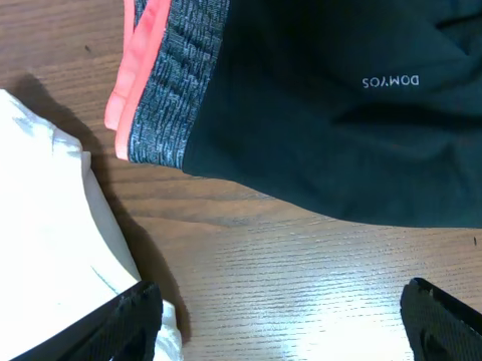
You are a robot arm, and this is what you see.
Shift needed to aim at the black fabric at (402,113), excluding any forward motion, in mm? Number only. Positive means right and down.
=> (85, -13)
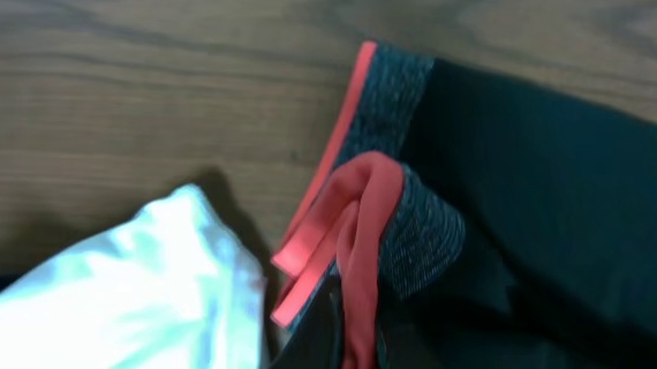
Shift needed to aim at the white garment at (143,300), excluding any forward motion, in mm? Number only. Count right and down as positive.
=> (-108, 73)
